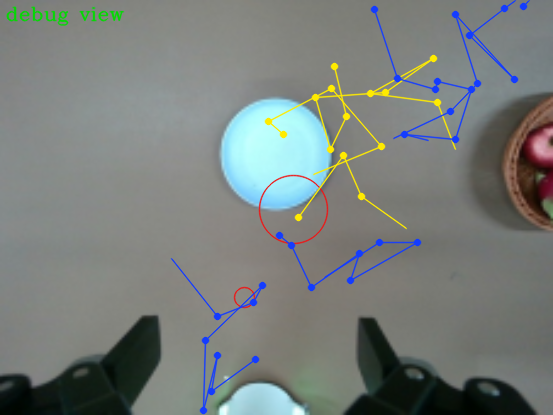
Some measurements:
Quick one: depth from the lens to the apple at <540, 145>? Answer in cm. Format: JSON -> {"value_cm": 53.0}
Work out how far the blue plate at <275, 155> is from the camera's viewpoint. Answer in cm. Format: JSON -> {"value_cm": 62.6}
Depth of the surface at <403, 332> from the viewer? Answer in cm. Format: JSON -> {"value_cm": 68.7}
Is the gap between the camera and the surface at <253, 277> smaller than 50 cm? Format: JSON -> {"value": false}
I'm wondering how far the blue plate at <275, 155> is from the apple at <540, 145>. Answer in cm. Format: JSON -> {"value_cm": 43.5}
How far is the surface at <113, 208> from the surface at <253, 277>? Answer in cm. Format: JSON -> {"value_cm": 31.0}
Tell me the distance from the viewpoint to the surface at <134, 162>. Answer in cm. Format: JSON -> {"value_cm": 64.1}
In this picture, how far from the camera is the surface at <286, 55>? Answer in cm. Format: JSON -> {"value_cm": 59.7}
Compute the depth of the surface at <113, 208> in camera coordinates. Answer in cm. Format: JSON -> {"value_cm": 66.0}
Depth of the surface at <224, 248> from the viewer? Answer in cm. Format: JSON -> {"value_cm": 66.7}
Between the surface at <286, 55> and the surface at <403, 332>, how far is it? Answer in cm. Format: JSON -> {"value_cm": 58.9}
